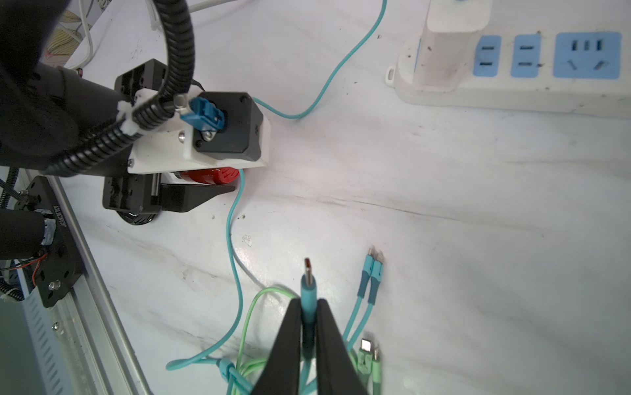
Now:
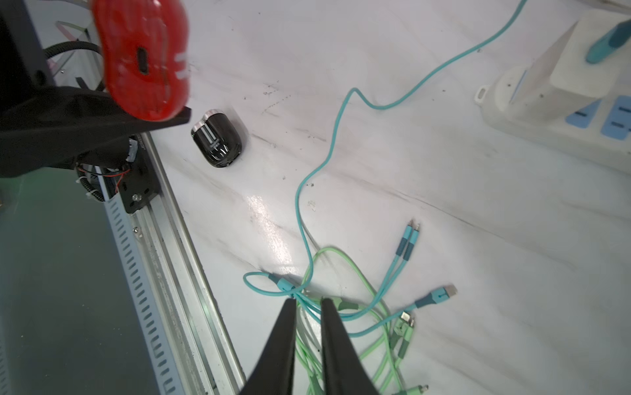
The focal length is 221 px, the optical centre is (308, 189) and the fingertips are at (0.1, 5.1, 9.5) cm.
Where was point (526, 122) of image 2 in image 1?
[435, 86]
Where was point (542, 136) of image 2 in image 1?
[459, 98]
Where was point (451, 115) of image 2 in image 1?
[367, 103]
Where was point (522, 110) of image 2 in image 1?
[422, 73]
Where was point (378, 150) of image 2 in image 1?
[304, 160]
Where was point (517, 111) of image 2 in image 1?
[420, 75]
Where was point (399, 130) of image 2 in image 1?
[321, 134]
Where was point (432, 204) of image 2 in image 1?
[372, 203]
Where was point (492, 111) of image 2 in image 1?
[403, 87]
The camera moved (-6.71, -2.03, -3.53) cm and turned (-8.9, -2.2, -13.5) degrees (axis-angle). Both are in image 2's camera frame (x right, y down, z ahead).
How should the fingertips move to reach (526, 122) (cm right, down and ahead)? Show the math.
Match in image 1: (435, 86)
Lens distortion: small
With the camera's turn undone = (435, 86) rotated by (8.9, 2.2, 13.5) degrees = (485, 76)
Parallax in y = 76 - 122 = -46 px
Pixels from centre = 76 - 189 = -113 px
Depth = (focal length * move down - pixels from centre * move ahead) / parallax = (221 * (-2.03) - (-113) * (-3.53)) / (-46) = (-448.63 - 398.89) / (-46) = -847.52 / (-46) = 18.4 cm
Right of the camera ~ 18.2 cm
Down from the camera ~ -5.1 cm
Offset = (right, down, depth) - fingertips = (18.2, -5.1, 18.4) - (0.1, 5.1, 9.5) = (18.1, -10.2, 8.9) cm
Between the fingers? no
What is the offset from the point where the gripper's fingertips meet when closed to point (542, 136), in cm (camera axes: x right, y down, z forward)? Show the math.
Match in image 1: (459, 98)
Lens distortion: small
With the camera's turn undone = (459, 98) rotated by (8.9, 2.2, 13.5) degrees = (506, 96)
Parallax in y = 96 - 136 = -40 px
Pixels from centre = 96 - 189 = -93 px
Depth = (focal length * move down - pixels from centre * move ahead) / parallax = (221 * (-2.03) - (-93) * (-3.53)) / (-40) = (-448.63 - 328.29) / (-40) = -776.92 / (-40) = 19.4 cm
Right of the camera ~ 20.6 cm
Down from the camera ~ -4.3 cm
Offset = (right, down, depth) - fingertips = (20.6, -4.3, 19.4) - (0.1, 5.1, 9.5) = (20.5, -9.4, 9.9) cm
Between the fingers? no
